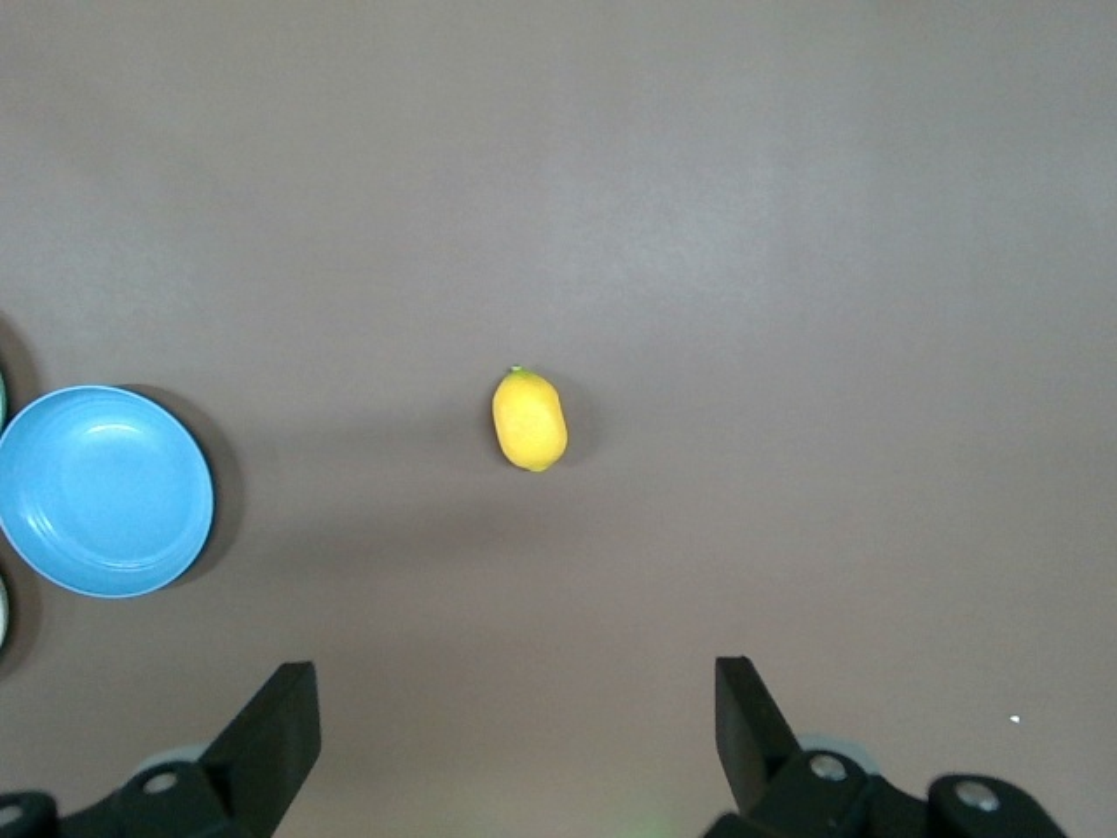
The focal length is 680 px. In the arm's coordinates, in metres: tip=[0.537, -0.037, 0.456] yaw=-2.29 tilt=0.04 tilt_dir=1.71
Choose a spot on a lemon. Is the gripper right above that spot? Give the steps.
Lemon: at (529, 419)
Going straight down, the gripper lands at: (556, 424)
Gap right in the picture ~ -0.022 m
Gap up in the picture ~ 0.005 m
Picture right, in the arm's axes = (cos(yaw), sin(yaw)) = (cos(-2.29), sin(-2.29)) = (-0.659, -0.752)
Picture up, in the arm's axes = (-sin(yaw), cos(yaw)) = (0.752, -0.659)
Move = gap right * picture right + gap up * picture up = -0.022 * (-0.659, -0.752) + 0.005 * (0.752, -0.659) = (0.018, 0.013) m
Target = tip + move = (0.537, -0.037) + (0.018, 0.013) = (0.555, -0.024) m
Distance to move = sqrt(0.018**2 + 0.013**2) = 0.022 m
Lined up (within 0.02 m)? 0.022 >= 0.02, so no
